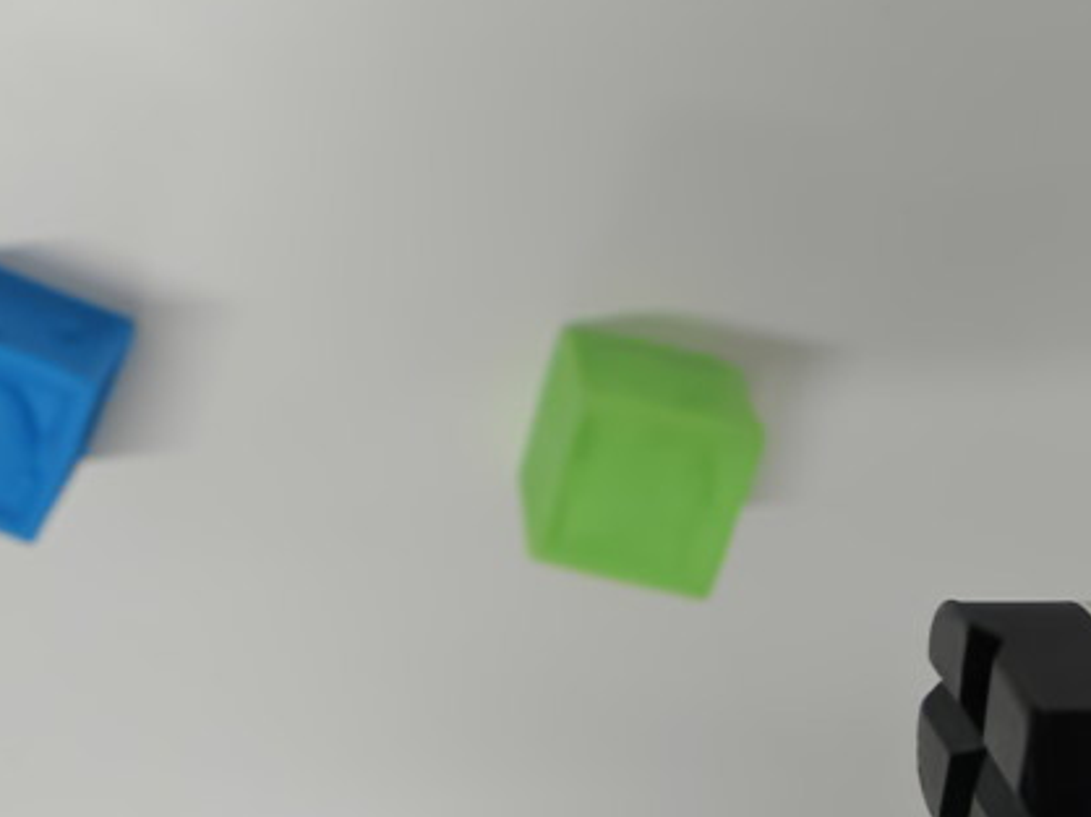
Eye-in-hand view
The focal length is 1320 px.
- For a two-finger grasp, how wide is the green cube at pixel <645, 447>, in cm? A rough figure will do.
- 7 centimetres
